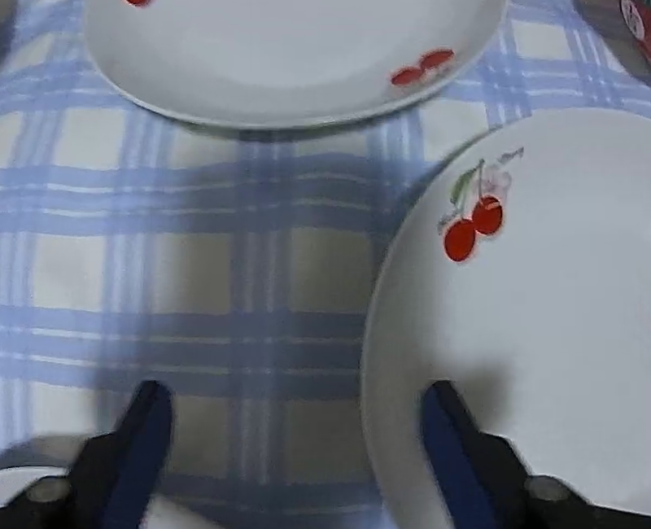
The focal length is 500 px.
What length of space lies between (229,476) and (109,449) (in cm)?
8.2

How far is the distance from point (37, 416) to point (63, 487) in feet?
0.364

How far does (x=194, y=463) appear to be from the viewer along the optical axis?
0.520ft

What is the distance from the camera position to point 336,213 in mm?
178

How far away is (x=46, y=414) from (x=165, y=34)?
17.2 cm

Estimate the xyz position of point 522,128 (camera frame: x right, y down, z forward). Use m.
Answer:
(0.070, -0.047, 0.163)

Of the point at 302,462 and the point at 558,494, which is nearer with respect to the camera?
the point at 558,494

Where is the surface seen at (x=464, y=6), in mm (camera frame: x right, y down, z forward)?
(63, -113, 195)

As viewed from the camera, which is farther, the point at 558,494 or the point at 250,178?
the point at 250,178

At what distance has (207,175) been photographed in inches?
7.30

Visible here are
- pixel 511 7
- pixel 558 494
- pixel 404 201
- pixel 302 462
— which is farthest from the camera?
pixel 511 7

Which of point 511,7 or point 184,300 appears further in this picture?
point 511,7

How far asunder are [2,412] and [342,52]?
0.202 m

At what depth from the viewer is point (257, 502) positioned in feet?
0.509

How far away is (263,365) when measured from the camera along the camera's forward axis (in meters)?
0.166

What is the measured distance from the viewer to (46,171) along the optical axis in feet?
0.595

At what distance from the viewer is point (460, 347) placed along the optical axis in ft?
0.558

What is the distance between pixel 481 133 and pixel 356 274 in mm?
77

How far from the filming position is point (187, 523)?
0.135m

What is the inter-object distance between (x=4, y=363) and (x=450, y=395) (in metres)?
0.163

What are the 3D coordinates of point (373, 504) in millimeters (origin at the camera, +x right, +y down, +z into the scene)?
(17, 81, 156)

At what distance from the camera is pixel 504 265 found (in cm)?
17.7

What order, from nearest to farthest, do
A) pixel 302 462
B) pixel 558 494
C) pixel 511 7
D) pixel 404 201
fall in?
pixel 558 494 → pixel 302 462 → pixel 404 201 → pixel 511 7
